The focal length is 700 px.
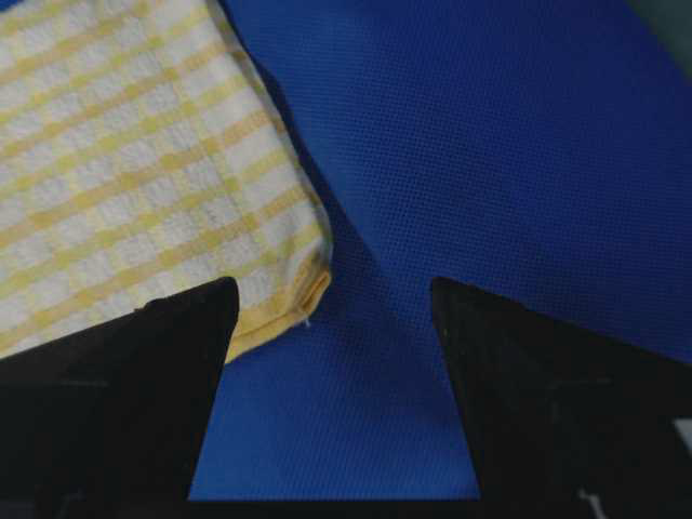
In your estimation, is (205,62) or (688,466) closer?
(688,466)

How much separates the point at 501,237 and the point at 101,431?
15.2 cm

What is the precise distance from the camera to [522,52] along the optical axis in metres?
0.227

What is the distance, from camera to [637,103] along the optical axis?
222 millimetres

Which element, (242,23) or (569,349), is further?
(242,23)

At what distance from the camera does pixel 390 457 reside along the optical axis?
19.6 cm

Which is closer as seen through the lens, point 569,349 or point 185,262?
point 569,349

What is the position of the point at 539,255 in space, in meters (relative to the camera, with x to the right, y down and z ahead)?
(0.059, -0.004, 0.211)

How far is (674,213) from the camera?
213 mm

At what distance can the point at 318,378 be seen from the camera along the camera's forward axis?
0.203 metres

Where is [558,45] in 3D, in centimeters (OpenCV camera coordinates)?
(7.0, -7.2, 22.7)

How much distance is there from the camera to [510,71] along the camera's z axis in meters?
0.226

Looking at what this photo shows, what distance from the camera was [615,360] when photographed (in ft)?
0.315

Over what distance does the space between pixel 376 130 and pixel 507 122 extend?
0.136ft

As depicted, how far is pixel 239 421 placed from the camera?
7.87 inches

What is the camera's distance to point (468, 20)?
0.230 meters

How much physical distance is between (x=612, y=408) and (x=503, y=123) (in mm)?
154

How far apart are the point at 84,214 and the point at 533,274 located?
0.137 meters

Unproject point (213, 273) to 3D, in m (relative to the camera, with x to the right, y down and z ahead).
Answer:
(-0.038, 0.001, 0.210)

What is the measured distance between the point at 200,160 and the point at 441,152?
7.5cm

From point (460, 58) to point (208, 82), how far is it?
0.267 feet
